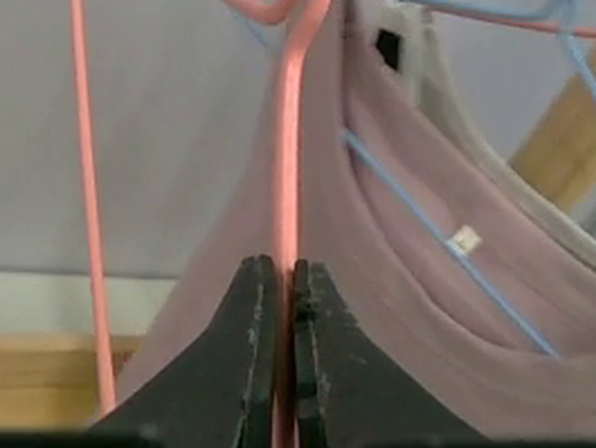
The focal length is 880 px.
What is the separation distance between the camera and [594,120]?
45.4cm

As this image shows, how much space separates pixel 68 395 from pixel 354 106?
0.38m

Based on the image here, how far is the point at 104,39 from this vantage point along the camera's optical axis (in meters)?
0.64

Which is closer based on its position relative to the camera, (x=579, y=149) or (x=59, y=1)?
(x=579, y=149)

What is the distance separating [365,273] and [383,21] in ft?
0.49

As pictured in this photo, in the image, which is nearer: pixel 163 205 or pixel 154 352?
pixel 154 352

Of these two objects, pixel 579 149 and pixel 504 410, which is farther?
pixel 579 149

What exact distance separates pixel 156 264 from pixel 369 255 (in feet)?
1.33

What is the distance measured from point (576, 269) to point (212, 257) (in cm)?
22.4

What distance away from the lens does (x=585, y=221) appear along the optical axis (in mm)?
979

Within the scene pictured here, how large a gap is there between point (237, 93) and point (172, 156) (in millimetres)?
81

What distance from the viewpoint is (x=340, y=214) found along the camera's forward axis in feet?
1.56

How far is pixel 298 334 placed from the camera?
0.11 m

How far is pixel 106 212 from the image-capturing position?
76.7 centimetres

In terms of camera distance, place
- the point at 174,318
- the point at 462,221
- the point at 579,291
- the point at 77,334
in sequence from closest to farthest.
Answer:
the point at 579,291 < the point at 462,221 < the point at 174,318 < the point at 77,334

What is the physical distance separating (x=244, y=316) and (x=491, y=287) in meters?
0.33

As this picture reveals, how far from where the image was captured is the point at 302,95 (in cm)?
48.3

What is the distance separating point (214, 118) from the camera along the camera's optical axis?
2.373 feet

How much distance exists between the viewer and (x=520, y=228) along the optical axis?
1.431ft

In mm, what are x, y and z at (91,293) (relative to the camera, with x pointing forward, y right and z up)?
(801, -187, -62)

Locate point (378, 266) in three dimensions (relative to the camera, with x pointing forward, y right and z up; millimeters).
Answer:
(464, 43, -22)

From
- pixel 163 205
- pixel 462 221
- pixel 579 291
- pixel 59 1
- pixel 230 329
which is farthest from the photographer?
pixel 163 205

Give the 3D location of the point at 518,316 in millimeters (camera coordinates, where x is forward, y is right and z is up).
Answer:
(412, 103, -43)
